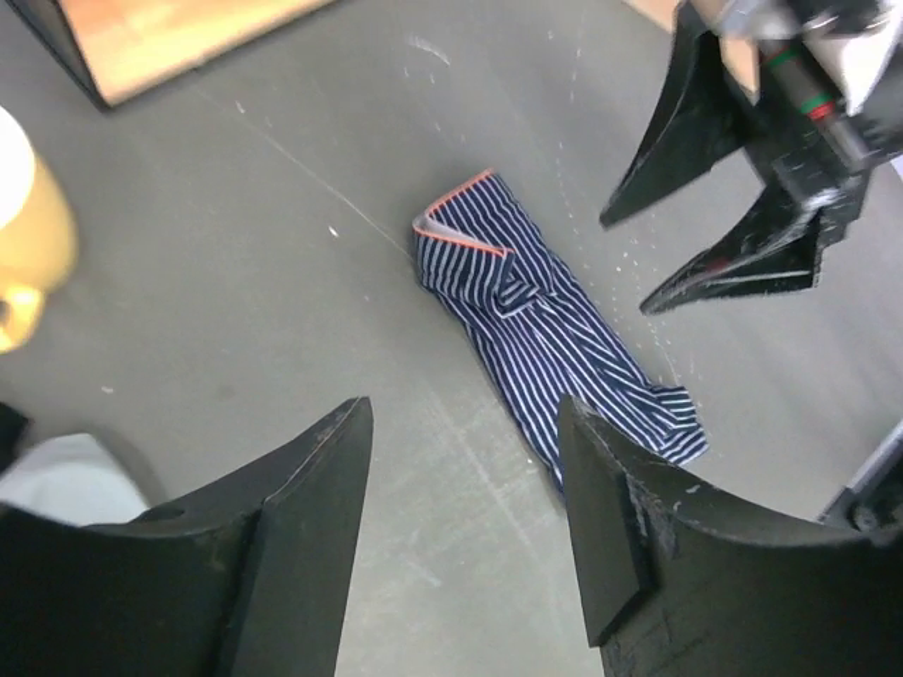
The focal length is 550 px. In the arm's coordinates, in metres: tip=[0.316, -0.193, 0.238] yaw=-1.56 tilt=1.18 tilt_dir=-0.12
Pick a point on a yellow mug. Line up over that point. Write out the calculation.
Yellow mug: at (38, 250)
Where the gripper would land: (360, 462)
Offset right in the picture ≈ -0.170 m
Offset up in the picture ≈ 0.092 m
Picture right, in the arm's axes = (cos(yaw), sin(yaw)) = (cos(-1.56), sin(-1.56)) = (0.011, -1.000)
Picture up, in the arm's axes = (-sin(yaw), cos(yaw)) = (1.000, 0.011)
Move = offset right × picture right + offset up × picture up = -0.170 × (0.011, -1.000) + 0.092 × (1.000, 0.011) = (0.090, 0.171) m
Target = tip + move = (0.316, -0.193) + (0.090, 0.171) = (0.406, -0.022) m
Distance to move = √(0.090² + 0.171²) = 0.193 m
Lined up to begin with (within 0.02 m)? 0.193 ≥ 0.02, so no
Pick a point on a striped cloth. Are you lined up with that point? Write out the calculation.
Striped cloth: at (543, 344)
Where the gripper would land: (360, 462)
Offset right in the picture ≈ 0.125 m
Offset up in the picture ≈ 0.085 m
Picture right, in the arm's axes = (cos(yaw), sin(yaw)) = (cos(-1.56), sin(-1.56)) = (0.011, -1.000)
Picture up, in the arm's axes = (-sin(yaw), cos(yaw)) = (1.000, 0.011)
Move = offset right × picture right + offset up × picture up = 0.125 × (0.011, -1.000) + 0.085 × (1.000, 0.011) = (0.086, -0.124) m
Target = tip + move = (0.316, -0.193) + (0.086, -0.124) = (0.402, -0.317) m
Distance to move = √(0.086² + (-0.124)²) = 0.151 m
Lined up (within 0.02 m)? 0.151 ≥ 0.02, so no
